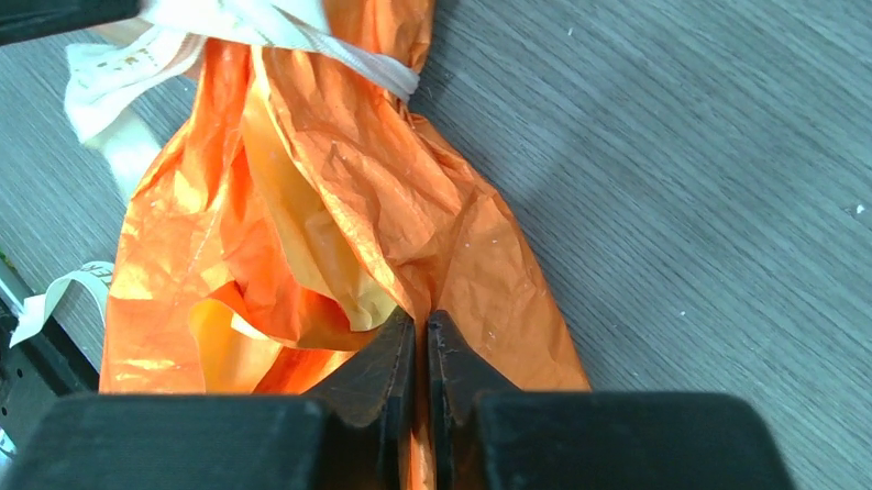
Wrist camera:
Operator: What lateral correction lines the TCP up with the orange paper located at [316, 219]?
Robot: left: 29 millimetres
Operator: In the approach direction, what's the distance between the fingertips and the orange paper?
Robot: 13 millimetres
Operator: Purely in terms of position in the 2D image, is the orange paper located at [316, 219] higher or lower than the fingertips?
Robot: higher
